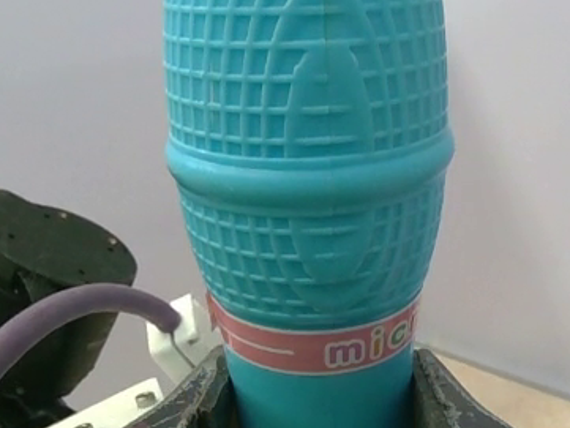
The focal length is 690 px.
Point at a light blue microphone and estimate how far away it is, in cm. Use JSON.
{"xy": [307, 95], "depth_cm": 8.8}
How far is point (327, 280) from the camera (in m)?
0.101
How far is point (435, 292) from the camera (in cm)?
92.8
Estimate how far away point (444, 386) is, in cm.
11.9
